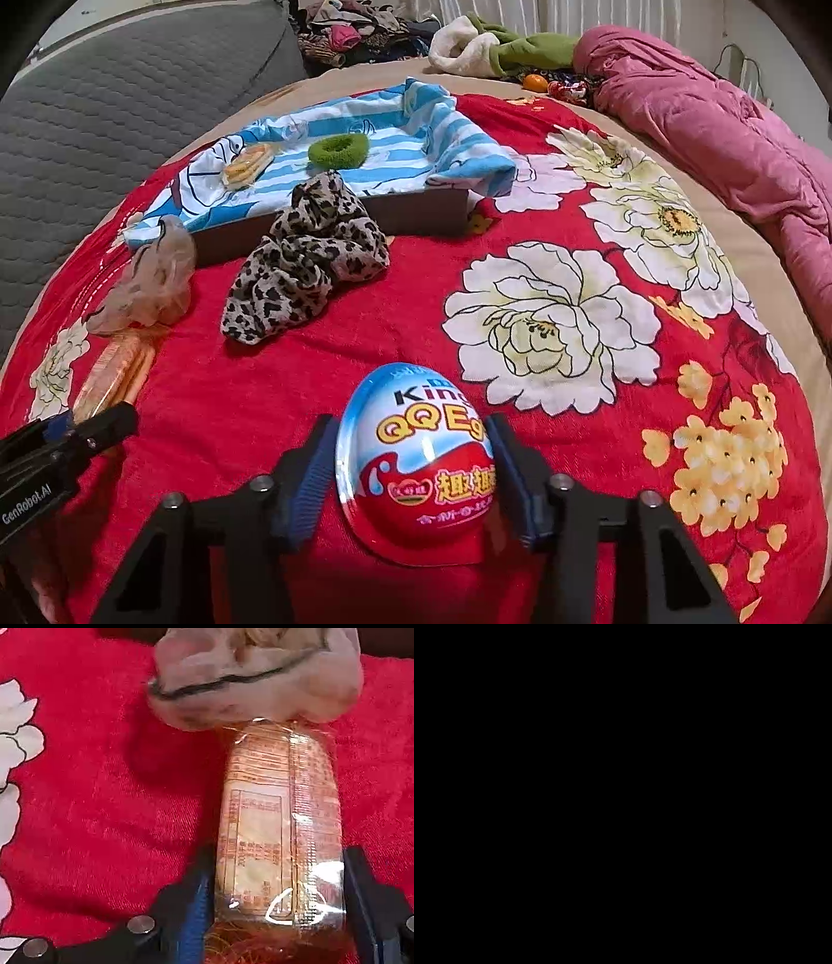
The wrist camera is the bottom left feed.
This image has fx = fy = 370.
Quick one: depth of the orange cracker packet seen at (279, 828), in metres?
~0.107 metres

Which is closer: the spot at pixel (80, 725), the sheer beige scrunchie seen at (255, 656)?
the sheer beige scrunchie seen at (255, 656)

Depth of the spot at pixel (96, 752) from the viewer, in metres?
~0.149 metres

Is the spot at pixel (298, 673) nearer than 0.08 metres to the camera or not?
no

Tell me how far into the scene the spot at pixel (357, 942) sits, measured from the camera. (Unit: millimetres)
~84 millimetres

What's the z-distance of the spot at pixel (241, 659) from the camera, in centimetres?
~13.1 centimetres

